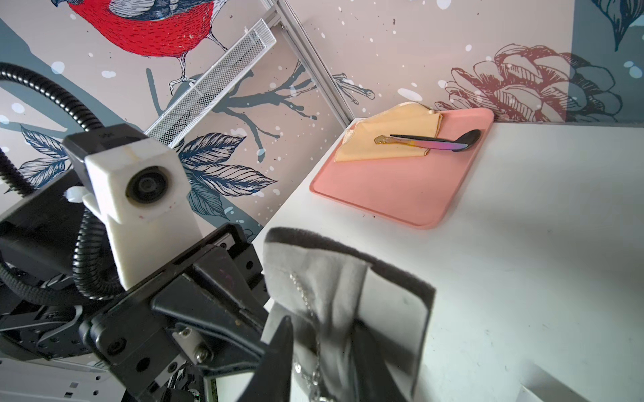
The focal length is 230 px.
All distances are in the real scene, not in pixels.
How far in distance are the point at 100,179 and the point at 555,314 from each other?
0.387 meters

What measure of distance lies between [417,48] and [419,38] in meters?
0.018

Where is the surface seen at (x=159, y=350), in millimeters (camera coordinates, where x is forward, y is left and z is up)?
(134, 95, -84)

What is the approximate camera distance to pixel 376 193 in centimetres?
49.1

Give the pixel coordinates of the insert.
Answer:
[349, 278]

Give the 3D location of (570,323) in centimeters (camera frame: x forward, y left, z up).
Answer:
(22.7, -25.1, -11.8)

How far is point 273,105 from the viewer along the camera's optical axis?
0.681 metres

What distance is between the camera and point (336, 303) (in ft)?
0.278

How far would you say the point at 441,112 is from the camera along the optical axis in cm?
49.1

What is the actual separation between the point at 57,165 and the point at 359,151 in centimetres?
68.0

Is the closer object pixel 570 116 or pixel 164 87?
pixel 570 116

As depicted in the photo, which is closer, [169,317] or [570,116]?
[169,317]

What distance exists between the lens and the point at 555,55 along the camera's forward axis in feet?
1.051

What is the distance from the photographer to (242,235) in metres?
0.187

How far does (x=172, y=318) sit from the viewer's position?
0.128 m

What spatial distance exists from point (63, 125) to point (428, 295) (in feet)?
2.371

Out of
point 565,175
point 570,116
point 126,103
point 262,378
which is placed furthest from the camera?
point 126,103

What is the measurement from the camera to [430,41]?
0.428m
